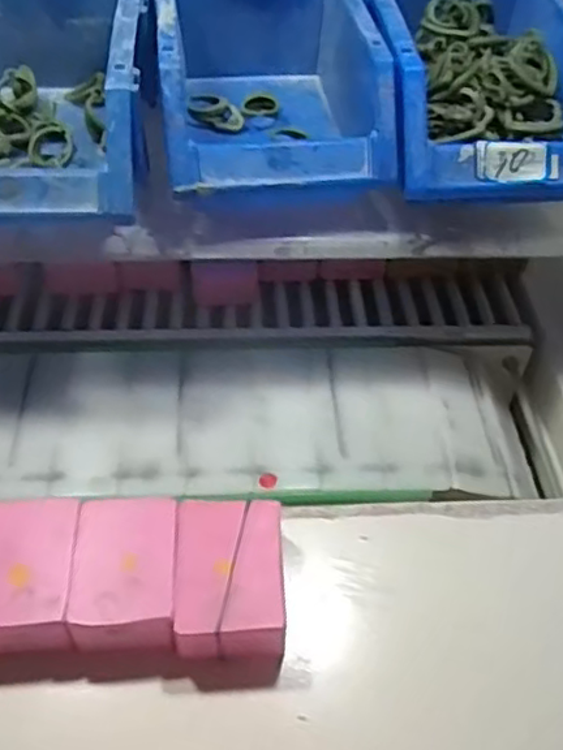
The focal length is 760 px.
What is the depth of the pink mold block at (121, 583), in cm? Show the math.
Opposite edges: (124, 498), (123, 649)
Real size ≈ 7.5 cm
Size in pixels = √((124 - 123)² + (649 - 498)²) = 151 px
Distance from the camera = focal length × real size / size in pixels = 760 × 7.5 / 151 = 37.7 cm
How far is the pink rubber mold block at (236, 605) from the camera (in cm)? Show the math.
Opposite edges: (230, 502), (229, 688)
Real size ≈ 9.3 cm
Size in pixels = √((230 - 229)² + (688 - 502)²) = 186 px
Distance from the camera = focal length × real size / size in pixels = 760 × 9.3 / 186 = 38.0 cm
